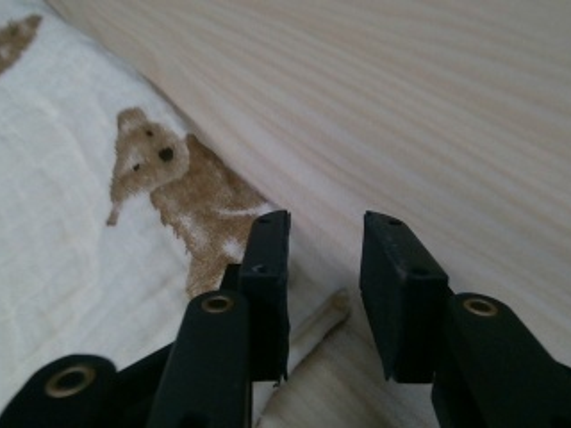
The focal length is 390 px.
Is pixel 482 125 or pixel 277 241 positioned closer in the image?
pixel 277 241

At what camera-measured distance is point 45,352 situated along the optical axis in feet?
0.38

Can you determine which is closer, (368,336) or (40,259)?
(368,336)

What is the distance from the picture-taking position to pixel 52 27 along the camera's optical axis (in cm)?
19.3

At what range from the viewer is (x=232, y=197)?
0.13 m

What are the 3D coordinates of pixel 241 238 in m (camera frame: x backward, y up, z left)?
(-0.108, -0.007, 0.012)

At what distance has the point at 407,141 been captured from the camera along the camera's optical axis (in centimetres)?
14.2

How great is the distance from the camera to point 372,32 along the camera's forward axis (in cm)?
17.1

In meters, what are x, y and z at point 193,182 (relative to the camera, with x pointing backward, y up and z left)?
(-0.138, 0.011, 0.033)

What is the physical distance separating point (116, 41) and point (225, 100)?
0.07m

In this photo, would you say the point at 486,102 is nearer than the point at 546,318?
No

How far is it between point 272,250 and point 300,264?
4.6 centimetres

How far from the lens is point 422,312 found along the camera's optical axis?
0.229 feet

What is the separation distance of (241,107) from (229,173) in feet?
0.11

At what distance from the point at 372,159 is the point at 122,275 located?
0.09 m

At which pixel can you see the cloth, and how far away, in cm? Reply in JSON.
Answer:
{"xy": [18, 234], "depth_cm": 13.7}

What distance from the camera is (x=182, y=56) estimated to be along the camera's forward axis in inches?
6.86

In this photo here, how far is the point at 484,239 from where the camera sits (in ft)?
0.40
